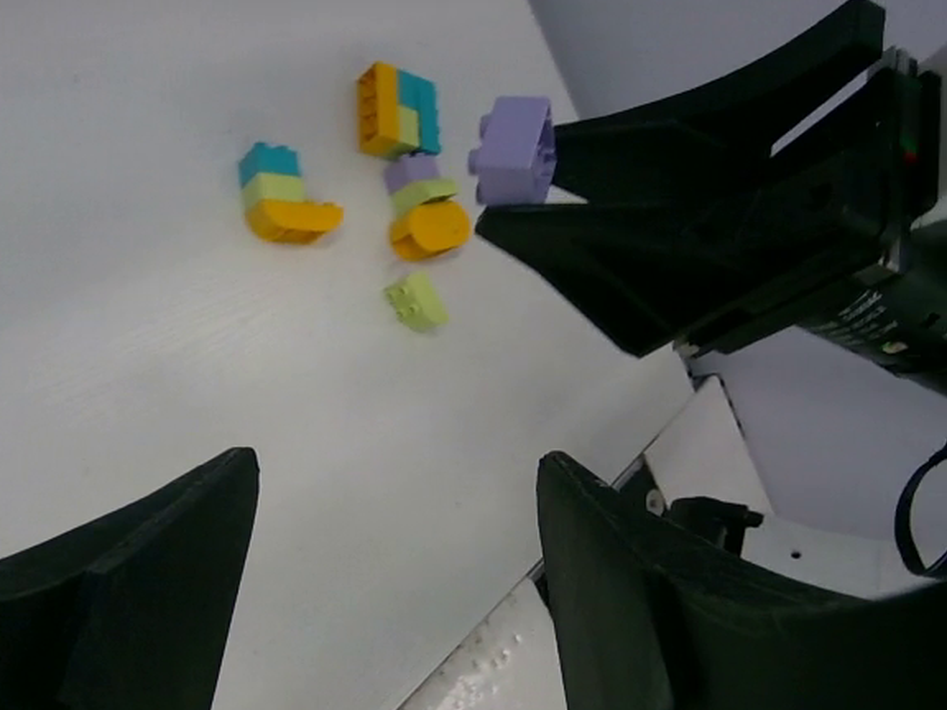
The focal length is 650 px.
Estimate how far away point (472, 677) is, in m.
0.51
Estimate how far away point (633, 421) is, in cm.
67.8
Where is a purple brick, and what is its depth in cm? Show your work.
Location: (515, 158)
Opposite edges: (511, 97), (511, 202)
Size in the image = 202 - 97 = 105 px
Physical size ≈ 3.6 cm
Distance from the camera = focal length * physical size / size in the image = 650 * 3.6 / 105 = 22.3 cm
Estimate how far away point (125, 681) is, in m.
0.08
